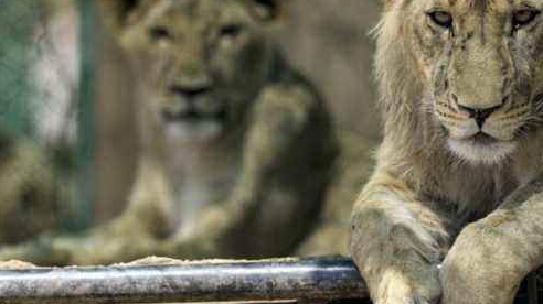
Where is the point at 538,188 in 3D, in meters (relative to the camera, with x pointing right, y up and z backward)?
(0.52, -0.07, -5.68)

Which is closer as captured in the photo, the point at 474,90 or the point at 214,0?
the point at 474,90

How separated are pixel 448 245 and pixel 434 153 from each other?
22 cm

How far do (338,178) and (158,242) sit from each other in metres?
0.73

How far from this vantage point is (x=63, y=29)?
16123 millimetres

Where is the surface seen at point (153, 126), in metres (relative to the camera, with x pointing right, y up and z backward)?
(-0.46, 0.10, -11.55)

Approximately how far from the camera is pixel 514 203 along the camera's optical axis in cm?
562

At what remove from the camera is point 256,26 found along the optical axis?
11.3m

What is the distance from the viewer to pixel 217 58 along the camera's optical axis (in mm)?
11045

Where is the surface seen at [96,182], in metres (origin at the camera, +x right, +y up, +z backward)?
(-0.76, -0.13, -12.71)

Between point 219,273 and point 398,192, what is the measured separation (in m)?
0.90

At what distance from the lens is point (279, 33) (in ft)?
38.3

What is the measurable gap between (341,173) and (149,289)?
5617mm

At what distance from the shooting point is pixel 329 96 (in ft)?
38.8

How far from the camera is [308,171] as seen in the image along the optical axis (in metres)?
11.1

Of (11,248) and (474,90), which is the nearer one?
(474,90)

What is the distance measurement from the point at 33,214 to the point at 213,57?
2.07 m

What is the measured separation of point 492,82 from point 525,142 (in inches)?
15.5

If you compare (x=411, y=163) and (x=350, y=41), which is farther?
(x=350, y=41)

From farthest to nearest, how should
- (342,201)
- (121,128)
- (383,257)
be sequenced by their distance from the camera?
(121,128) > (342,201) > (383,257)

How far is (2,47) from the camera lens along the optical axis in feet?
42.0

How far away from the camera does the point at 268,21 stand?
11.4 m

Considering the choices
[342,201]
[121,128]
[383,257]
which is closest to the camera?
[383,257]
